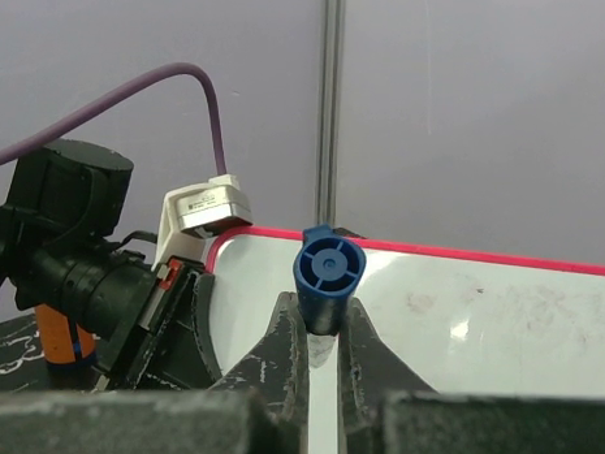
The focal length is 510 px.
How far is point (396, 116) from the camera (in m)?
0.87
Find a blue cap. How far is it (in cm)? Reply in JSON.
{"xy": [329, 266], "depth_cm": 9.9}
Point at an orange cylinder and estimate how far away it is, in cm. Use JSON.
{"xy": [69, 344], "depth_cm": 58.7}
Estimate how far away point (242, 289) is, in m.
0.35
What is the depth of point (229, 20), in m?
0.80
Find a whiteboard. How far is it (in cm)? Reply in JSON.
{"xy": [497, 324], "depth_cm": 31.8}
